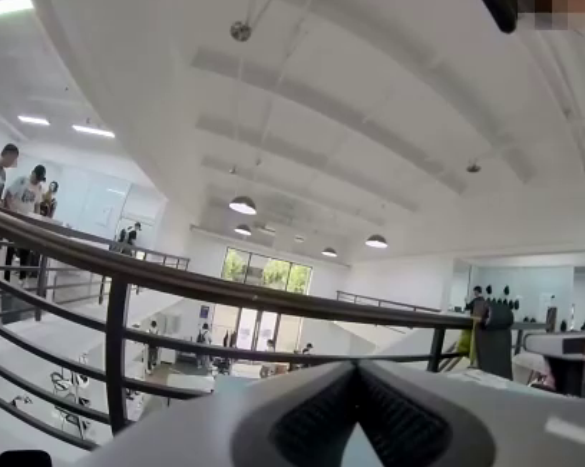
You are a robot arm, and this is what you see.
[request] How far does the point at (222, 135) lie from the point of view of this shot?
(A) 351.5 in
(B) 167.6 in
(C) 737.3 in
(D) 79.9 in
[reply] (B) 167.6 in
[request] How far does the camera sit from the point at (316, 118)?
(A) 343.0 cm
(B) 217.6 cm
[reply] (A) 343.0 cm
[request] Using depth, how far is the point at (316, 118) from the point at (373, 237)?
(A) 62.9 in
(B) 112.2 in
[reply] (B) 112.2 in
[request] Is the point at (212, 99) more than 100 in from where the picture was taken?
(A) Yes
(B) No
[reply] (A) Yes
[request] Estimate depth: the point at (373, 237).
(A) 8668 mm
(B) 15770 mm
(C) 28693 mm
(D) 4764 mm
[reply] (D) 4764 mm
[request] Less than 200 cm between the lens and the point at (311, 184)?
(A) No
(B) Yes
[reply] (A) No
